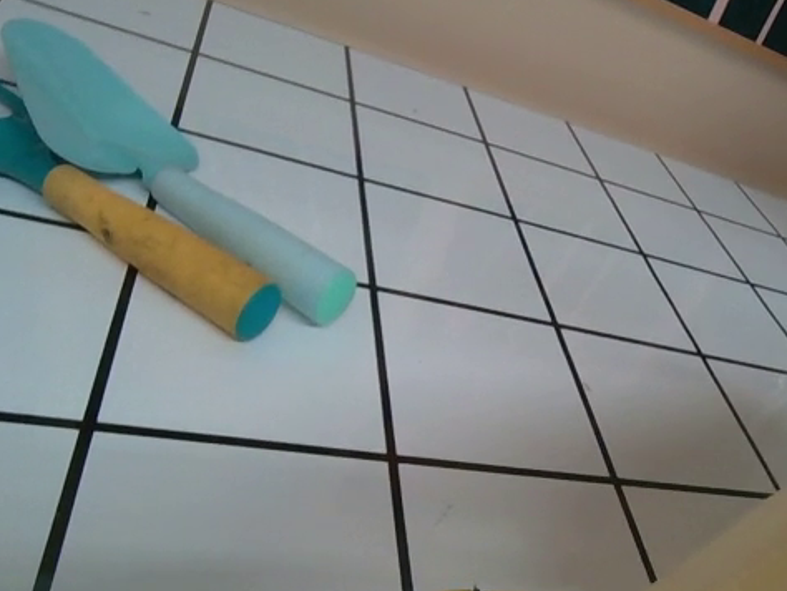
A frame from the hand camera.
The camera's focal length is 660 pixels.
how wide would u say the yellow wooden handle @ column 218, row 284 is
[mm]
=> 22 millimetres
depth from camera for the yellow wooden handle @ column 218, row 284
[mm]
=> 239 millimetres
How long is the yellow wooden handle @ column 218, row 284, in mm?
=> 102 millimetres
